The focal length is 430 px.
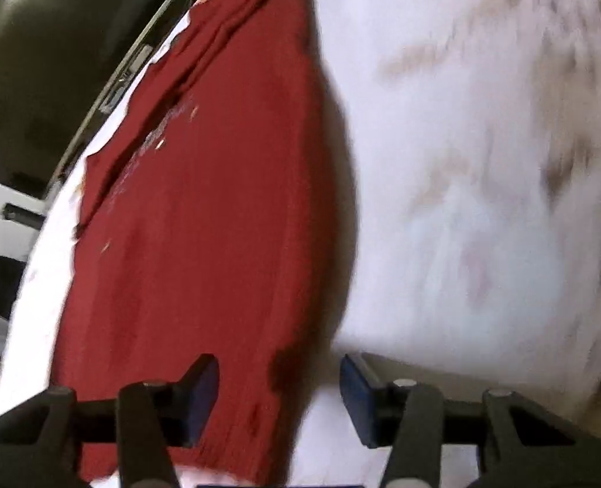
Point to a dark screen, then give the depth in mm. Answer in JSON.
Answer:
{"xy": [30, 43], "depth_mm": 992}

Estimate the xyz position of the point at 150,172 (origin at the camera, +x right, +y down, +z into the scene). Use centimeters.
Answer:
(-15.3, -7.4, 42.5)

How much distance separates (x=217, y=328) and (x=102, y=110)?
1.243m

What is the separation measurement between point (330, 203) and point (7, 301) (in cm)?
264.6

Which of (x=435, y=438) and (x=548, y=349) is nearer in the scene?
(x=435, y=438)

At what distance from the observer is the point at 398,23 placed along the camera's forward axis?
219 millimetres

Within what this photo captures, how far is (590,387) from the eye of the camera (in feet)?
0.323

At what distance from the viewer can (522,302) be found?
0.122 meters

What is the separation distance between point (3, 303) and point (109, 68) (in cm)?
181.2

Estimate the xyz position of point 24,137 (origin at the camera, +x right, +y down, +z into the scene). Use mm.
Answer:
(-943, -382, 1256)

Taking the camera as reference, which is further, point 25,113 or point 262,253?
point 25,113

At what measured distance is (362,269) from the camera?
0.582 feet

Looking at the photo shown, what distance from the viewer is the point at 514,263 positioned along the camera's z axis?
5.03 inches

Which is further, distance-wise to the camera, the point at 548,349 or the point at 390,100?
the point at 390,100

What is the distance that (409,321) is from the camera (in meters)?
0.151

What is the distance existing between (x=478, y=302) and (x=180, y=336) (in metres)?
0.181

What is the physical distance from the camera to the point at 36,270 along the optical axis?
0.846 meters

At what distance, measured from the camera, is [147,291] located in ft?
1.020
